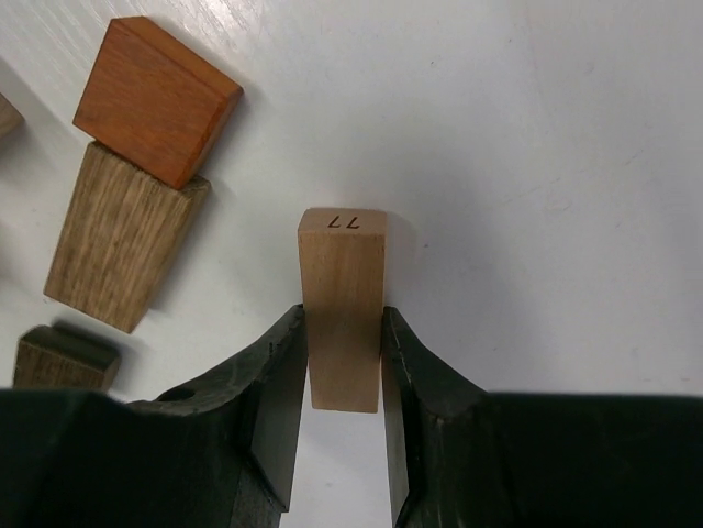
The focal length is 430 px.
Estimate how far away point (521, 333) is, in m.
0.152
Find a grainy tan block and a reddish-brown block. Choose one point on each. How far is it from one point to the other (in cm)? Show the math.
Grainy tan block: pixel (341, 241), depth ≈ 12.1 cm
Reddish-brown block: pixel (157, 103), depth ≈ 10.3 cm
Gap across the image ≈ 5.4 cm
Depth gap = 12.1 − 10.3 = 1.8 cm
Distance = √(gap across the image² + depth gap²) = √(5.4² + 1.8²) = 5.7 cm
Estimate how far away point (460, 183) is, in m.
0.123
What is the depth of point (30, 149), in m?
0.124
